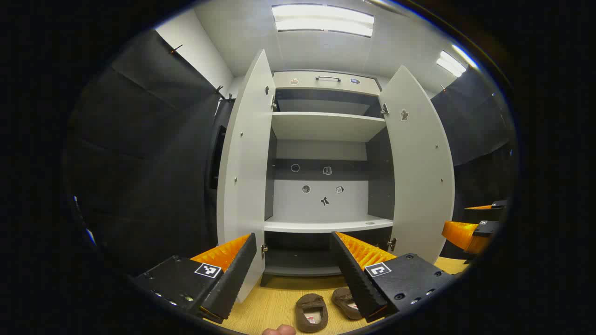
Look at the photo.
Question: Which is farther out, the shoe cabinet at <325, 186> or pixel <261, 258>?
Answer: The shoe cabinet at <325, 186> is farther.

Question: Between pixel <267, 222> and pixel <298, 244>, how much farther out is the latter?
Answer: By about 9.3 centimeters.

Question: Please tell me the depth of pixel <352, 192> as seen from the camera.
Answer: Pixel <352, 192> sits about 72.9 centimeters away.

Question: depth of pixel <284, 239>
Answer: Roughly 60.8 centimeters.

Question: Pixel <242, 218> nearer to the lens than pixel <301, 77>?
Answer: Yep

